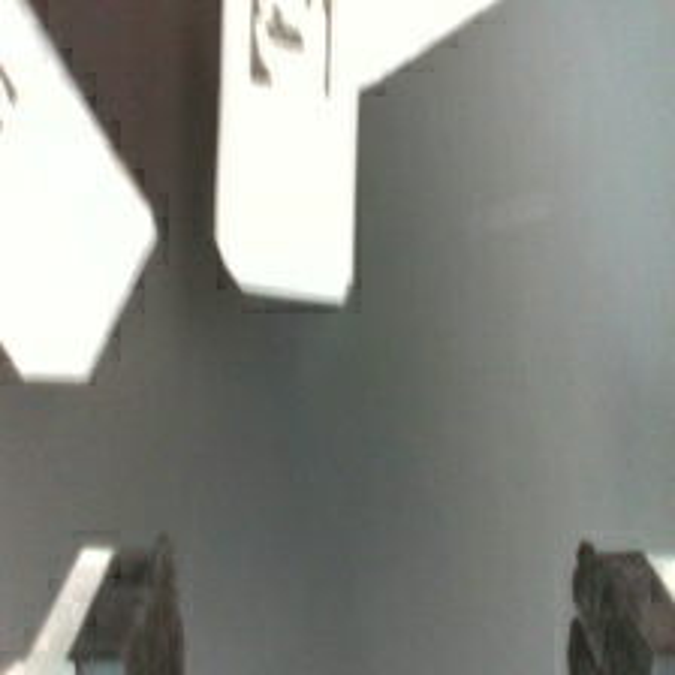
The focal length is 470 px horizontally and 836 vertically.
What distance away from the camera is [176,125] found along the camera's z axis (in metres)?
0.147

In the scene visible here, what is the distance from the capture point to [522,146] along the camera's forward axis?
15.1 cm

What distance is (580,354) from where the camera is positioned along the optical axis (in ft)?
0.496

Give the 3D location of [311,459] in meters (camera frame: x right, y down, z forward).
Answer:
(-0.009, 0.022, 0.144)

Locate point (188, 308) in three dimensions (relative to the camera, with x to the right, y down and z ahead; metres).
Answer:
(-0.047, -0.004, 0.144)

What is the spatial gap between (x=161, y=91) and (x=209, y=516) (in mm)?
75

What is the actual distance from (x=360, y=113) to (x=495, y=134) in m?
0.043

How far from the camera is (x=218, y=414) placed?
14.3cm

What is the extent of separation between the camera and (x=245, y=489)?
14.1 cm

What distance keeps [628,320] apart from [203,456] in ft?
0.443

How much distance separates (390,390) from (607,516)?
2.80 inches

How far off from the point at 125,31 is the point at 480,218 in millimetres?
114

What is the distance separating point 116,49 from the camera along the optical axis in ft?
0.479

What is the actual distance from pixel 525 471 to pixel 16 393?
0.153m

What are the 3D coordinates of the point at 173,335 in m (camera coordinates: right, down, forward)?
(-0.051, 0.001, 0.144)

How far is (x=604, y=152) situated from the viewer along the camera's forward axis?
15.3 cm

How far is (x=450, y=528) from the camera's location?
0.145 meters

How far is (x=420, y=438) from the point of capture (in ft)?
0.481
